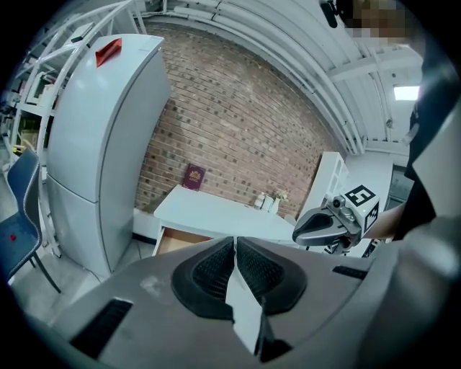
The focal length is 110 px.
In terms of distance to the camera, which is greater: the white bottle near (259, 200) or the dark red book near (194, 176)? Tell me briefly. I think the white bottle.
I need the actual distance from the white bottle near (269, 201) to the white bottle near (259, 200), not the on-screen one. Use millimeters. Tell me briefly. That's roughly 118 mm.
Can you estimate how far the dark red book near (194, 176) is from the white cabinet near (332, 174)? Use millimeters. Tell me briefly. About 1781 mm apart.
